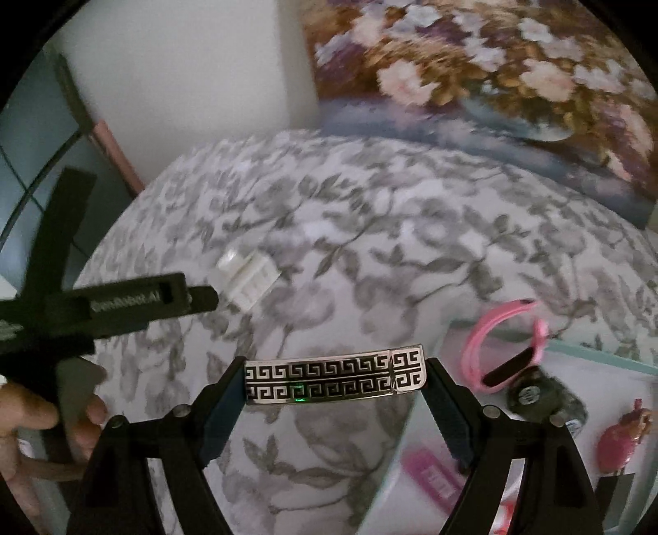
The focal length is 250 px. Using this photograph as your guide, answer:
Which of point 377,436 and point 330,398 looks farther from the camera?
point 377,436

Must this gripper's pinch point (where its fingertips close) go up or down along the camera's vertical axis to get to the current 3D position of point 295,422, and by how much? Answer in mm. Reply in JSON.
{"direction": "down", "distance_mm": 59}

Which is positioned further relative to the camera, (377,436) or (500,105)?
(500,105)

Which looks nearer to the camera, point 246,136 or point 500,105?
point 500,105

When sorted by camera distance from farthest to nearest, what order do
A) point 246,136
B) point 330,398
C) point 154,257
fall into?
point 246,136 → point 154,257 → point 330,398

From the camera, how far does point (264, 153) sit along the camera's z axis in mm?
396

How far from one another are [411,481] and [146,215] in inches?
23.75

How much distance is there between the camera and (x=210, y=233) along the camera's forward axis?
0.301 meters

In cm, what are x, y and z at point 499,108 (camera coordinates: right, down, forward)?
(21.4, -23.4, 20.9)

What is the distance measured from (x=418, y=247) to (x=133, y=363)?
33.7 cm

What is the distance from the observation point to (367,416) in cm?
15.7

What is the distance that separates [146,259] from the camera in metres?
0.318

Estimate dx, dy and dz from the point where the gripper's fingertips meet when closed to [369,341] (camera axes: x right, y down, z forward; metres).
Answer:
(0.026, 0.002, 0.056)

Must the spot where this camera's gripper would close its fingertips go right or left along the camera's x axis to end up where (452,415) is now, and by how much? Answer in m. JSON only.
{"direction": "right", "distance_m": 0.041}

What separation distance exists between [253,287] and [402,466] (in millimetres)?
182

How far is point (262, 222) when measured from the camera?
11.22 inches

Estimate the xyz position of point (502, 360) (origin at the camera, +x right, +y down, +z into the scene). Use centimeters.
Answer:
(12.1, 5.0, 14.7)

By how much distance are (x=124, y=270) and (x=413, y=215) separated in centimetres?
45.3

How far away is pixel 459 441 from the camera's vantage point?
6.6cm

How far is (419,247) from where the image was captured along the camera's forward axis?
8.55 inches

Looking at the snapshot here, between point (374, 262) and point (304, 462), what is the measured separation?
17.1cm

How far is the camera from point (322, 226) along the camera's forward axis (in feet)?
0.841

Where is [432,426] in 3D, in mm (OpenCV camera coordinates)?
(65, 90, 141)

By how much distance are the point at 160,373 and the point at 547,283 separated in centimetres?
38.6

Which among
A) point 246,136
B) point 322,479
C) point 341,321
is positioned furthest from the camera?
point 246,136

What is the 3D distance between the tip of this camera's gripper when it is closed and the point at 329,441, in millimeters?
72

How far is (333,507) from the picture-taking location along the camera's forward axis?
0.126 m
